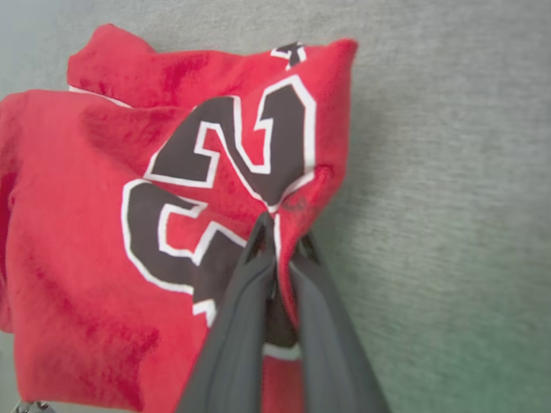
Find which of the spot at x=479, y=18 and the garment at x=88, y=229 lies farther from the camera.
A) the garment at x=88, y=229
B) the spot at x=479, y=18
A

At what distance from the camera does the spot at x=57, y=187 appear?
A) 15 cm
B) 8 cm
A

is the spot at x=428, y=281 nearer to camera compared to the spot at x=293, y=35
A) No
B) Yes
B

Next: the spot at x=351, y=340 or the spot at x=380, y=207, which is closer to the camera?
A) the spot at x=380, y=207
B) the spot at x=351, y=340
B

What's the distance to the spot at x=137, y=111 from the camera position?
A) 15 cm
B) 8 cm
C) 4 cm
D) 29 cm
A

